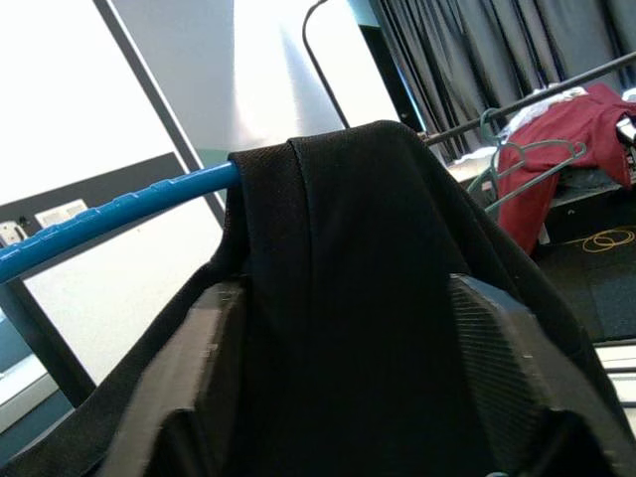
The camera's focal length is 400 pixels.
Question: How far away from the viewer does pixel [484, 382] sit? A rough figure will do.
Answer: 9 cm

Question: How far into the scene is pixel [539, 414], counting from the camera? A rough figure will do.
Answer: 7 cm

Question: Pixel [234, 327] is how far from pixel [484, 382]? A rough figure will do.
Answer: 6 cm

Question: What depth does the camera see pixel [491, 329] at? A rough figure will do.
Answer: 8 cm

